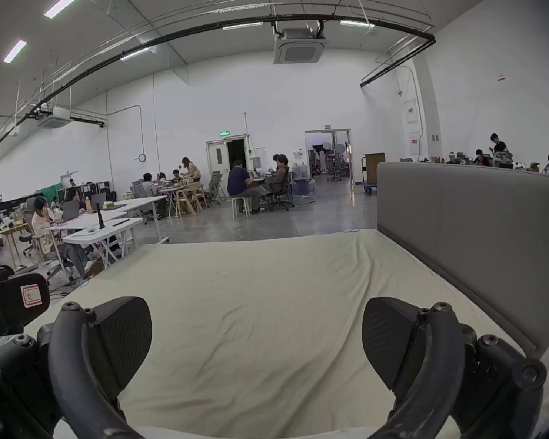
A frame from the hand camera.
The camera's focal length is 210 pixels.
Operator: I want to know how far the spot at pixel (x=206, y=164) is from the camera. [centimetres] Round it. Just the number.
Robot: 697
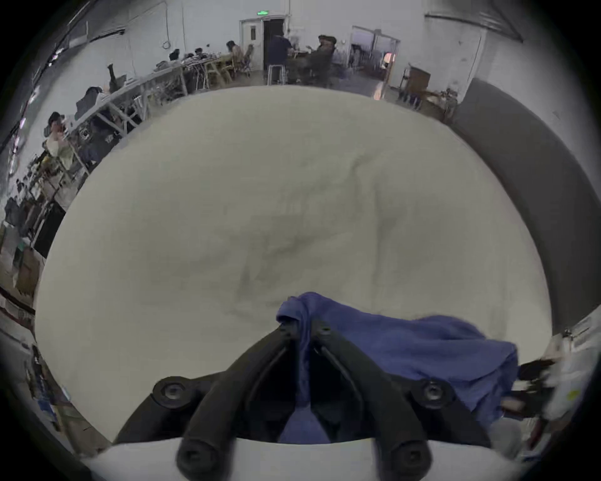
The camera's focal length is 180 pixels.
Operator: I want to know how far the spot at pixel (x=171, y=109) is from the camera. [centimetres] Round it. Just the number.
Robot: 62
